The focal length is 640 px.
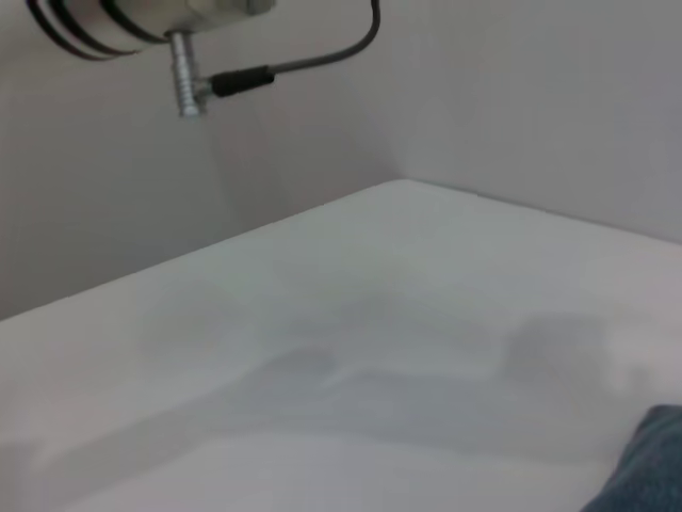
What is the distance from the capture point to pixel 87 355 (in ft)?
1.812

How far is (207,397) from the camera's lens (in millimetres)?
439

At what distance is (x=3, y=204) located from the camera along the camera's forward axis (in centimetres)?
116.6

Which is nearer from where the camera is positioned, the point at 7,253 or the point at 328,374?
the point at 328,374

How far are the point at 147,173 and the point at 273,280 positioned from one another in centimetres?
73.5

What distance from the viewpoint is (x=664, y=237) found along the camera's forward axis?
500 millimetres

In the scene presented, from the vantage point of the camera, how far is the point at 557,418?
0.336 m

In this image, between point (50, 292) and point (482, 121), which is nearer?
point (482, 121)

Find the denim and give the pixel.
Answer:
(645, 469)

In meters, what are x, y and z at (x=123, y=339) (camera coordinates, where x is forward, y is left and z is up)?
(0.567, 0.196, -0.071)

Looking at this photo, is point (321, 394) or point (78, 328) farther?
point (78, 328)

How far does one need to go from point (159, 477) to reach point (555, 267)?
31.8 cm

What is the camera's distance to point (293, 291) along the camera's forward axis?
576 millimetres

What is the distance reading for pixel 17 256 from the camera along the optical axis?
1213 millimetres

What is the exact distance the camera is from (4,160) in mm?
1142

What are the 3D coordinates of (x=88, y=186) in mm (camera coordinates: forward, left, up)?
(1213, 482, 134)

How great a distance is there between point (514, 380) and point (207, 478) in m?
0.182

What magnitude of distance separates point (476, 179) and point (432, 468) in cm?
42.4
